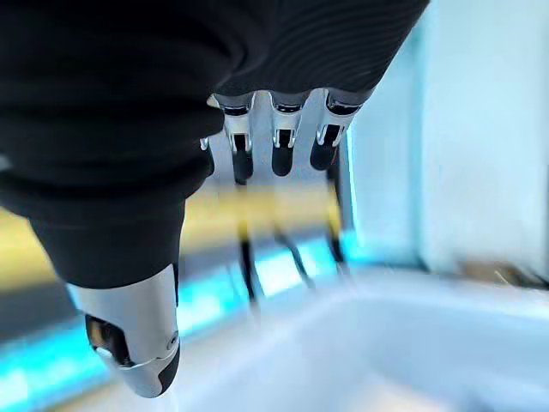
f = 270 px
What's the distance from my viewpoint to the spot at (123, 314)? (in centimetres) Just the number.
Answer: 7.5
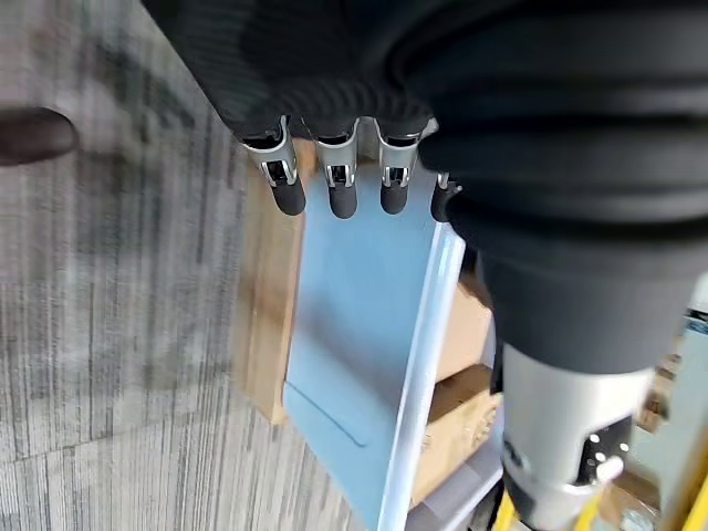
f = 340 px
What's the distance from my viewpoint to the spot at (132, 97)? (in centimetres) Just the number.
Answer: 45.6
